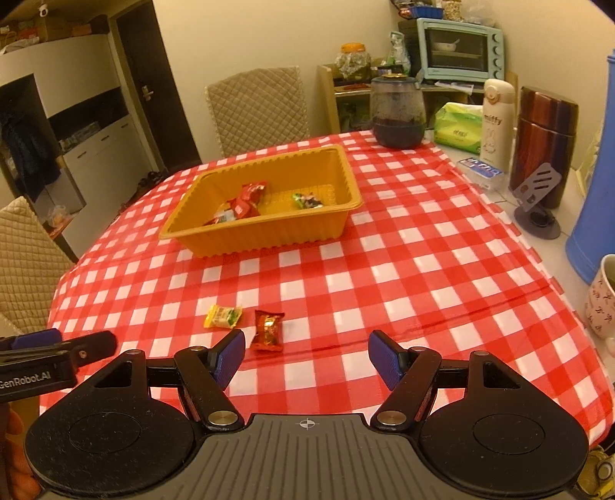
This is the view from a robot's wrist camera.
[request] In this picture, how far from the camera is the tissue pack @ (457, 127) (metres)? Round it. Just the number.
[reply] 0.53
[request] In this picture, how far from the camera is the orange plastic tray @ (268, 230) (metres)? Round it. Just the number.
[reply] 0.36
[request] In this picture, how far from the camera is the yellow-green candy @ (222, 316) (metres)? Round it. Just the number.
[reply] 0.31
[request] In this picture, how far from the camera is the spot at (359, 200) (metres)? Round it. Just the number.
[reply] 0.33
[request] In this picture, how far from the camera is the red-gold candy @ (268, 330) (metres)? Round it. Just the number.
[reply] 0.28
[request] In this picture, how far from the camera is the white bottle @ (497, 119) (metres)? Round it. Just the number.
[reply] 0.39
